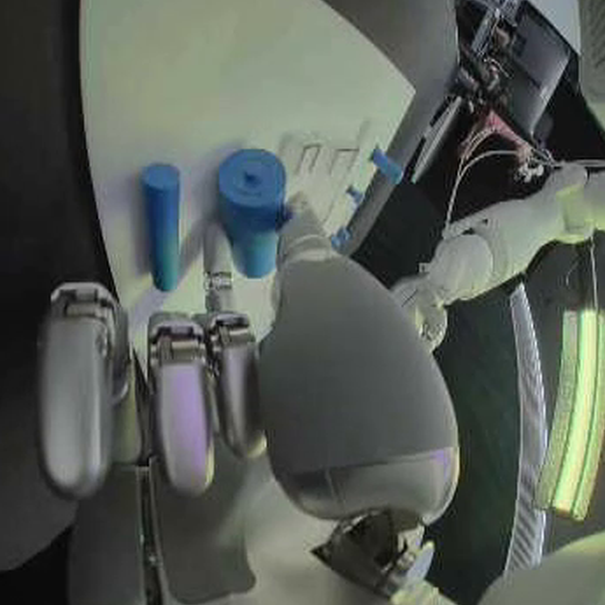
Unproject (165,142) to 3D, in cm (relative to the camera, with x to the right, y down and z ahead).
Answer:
(-5.2, -5.0, 7.2)

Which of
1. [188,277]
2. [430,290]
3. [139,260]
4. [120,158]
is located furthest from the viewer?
[430,290]

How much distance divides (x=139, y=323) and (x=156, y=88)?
0.107 metres

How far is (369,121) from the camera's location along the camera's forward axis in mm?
211

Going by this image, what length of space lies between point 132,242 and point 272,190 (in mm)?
68

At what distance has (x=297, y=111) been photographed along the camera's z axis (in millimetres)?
123

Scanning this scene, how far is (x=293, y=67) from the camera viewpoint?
99 millimetres

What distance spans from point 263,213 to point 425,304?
0.359m

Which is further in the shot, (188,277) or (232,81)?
(188,277)

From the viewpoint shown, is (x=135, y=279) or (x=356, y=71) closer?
(x=135, y=279)

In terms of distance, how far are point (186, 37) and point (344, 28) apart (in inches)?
4.08

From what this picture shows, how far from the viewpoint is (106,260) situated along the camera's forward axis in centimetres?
8.0

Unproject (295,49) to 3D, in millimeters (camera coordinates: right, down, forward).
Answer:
(0, -100, 91)

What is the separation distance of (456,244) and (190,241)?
0.411 m

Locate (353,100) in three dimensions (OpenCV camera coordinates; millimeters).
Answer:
(45, -129, 163)

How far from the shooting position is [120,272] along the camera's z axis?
0.088m

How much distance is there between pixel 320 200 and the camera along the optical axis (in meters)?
0.191

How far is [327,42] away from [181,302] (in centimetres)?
16.0

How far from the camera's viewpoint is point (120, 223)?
2.94 inches

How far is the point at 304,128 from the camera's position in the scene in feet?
0.456

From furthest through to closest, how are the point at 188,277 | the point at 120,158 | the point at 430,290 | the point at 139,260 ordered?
the point at 430,290
the point at 188,277
the point at 139,260
the point at 120,158

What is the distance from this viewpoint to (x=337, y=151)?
156 mm

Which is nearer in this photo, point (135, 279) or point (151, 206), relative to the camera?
point (151, 206)
